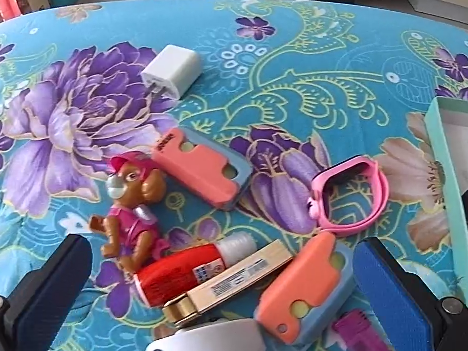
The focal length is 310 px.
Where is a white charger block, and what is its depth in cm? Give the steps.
Pixel: (171, 77)
Endpoints: (154, 92), (193, 50)
Size in the image = √((193 − 154)² + (92 − 50)²) = 57 px
Real size ≈ 5.3 cm
Depth = focal length × real size ÷ size in the image = 310 × 5.3 ÷ 57 = 28.8 cm
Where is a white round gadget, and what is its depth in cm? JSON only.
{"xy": [204, 347], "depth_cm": 12.0}
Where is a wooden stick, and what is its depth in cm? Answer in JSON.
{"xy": [235, 283], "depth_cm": 16.3}
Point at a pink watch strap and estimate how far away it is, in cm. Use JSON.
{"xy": [352, 194], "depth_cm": 21.4}
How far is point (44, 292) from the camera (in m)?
0.072
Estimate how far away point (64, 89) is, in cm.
29.7
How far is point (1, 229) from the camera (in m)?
0.201
